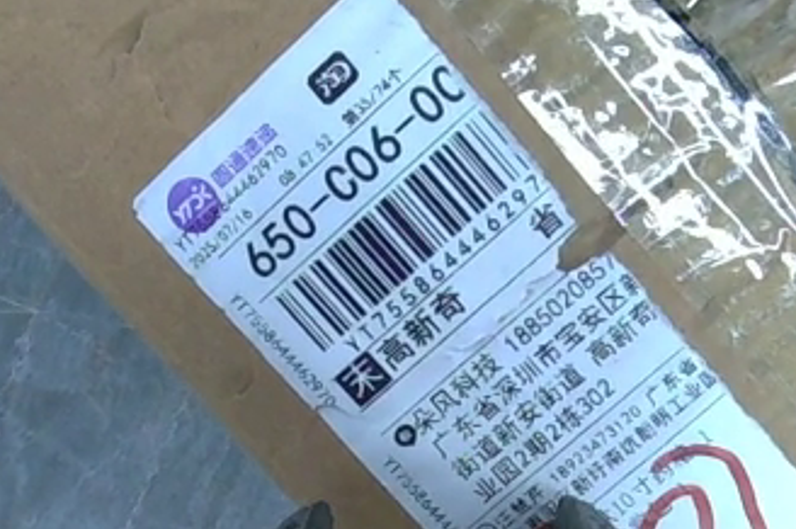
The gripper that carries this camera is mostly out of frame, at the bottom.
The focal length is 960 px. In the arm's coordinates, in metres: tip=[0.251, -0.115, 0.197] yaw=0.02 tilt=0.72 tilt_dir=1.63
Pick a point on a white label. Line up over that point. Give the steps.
White label: at (360, 214)
Where the gripper would land: (442, 526)
Error right in the image ≈ -0.011 m
Error up in the image ≈ 0.048 m
Image right, in the arm's axes = (cos(yaw), sin(yaw)) = (cos(0.02), sin(0.02)) = (1.000, 0.020)
Image up, in the arm's axes = (-sin(yaw), cos(yaw)) = (-0.020, 1.000)
Move = error right × image right + error up × image up = -0.011 × (1.000, 0.020) + 0.048 × (-0.020, 1.000) = (-0.012, 0.048) m
New position = tip + move = (0.251, -0.115) + (-0.012, 0.048) = (0.239, -0.067) m
Length of the move = √((-0.012)² + 0.048²) = 0.049 m
Lined up before the move (within 0.02 m)? 0.049 ≥ 0.02, so no
